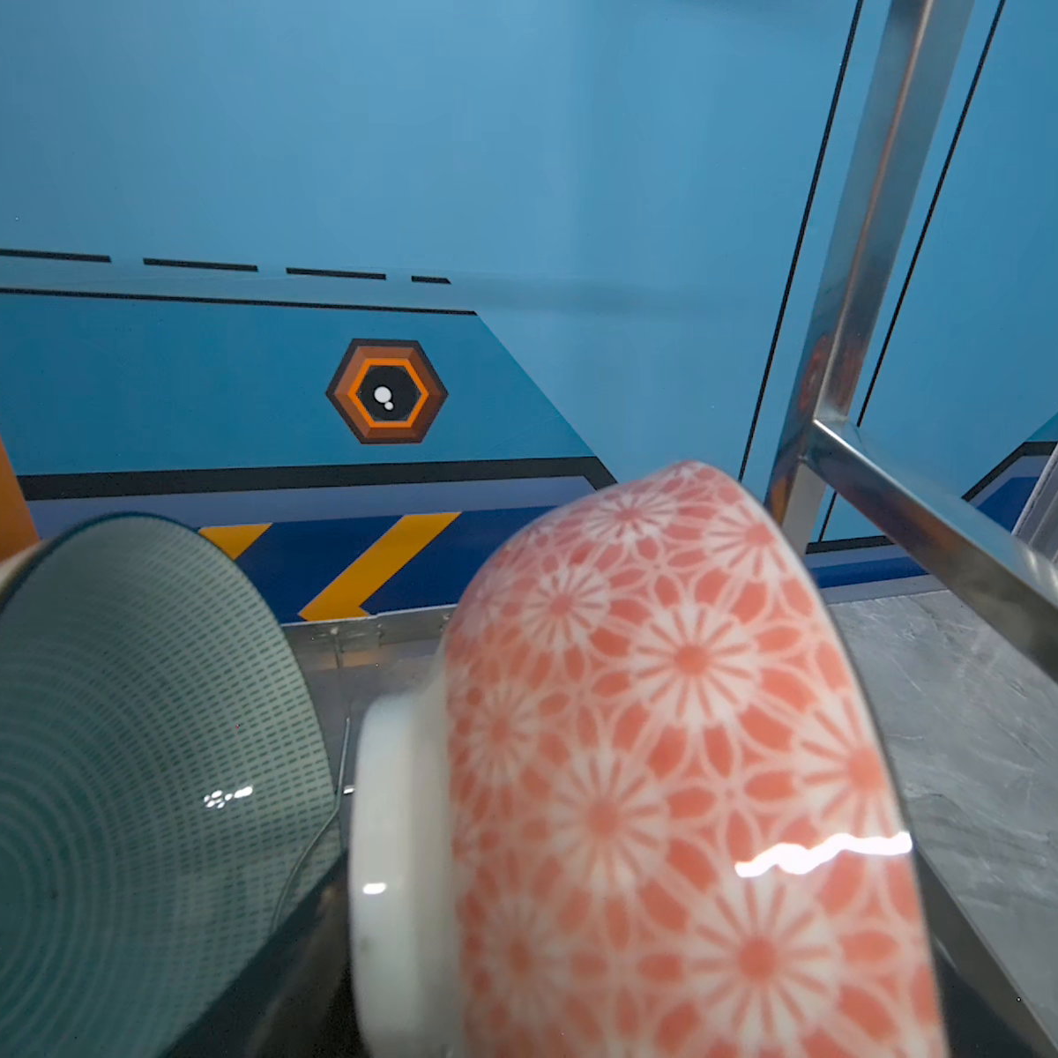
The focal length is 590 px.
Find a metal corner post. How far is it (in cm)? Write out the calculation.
Position in the image: (866, 255)
Opposite edges: (826, 258), (889, 277)
Apparent size = sqrt((889 - 826)**2 + (277 - 258)**2) = 66 px
Real size ~ 1.6 cm
Distance from the camera = focal length * real size / apparent size = 590 * 1.6 / 66 = 14.3 cm
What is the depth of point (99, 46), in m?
0.18
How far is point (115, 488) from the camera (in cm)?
23.8
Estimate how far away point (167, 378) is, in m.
0.23
